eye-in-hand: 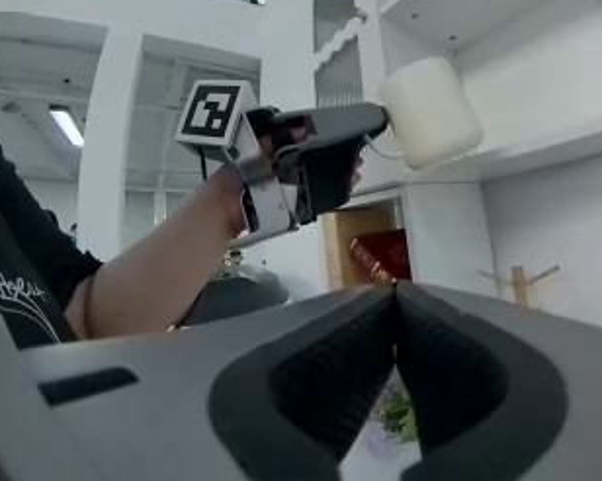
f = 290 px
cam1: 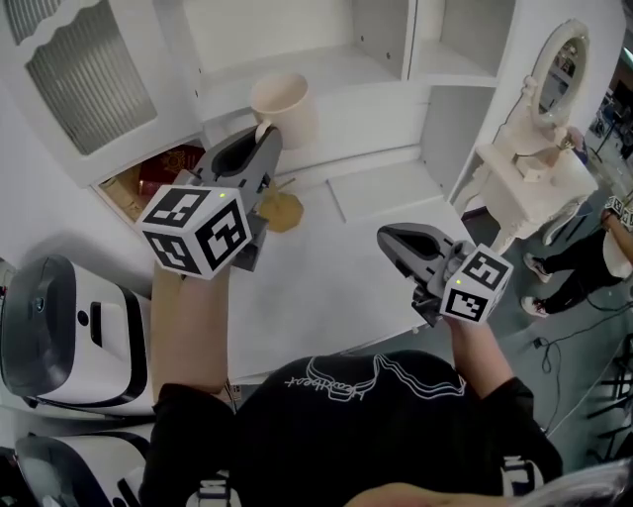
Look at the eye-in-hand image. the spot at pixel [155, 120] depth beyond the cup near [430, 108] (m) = 2.612
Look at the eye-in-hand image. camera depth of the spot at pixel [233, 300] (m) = 0.998
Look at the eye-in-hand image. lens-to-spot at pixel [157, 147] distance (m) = 3.744
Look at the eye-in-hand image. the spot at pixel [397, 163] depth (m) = 0.416
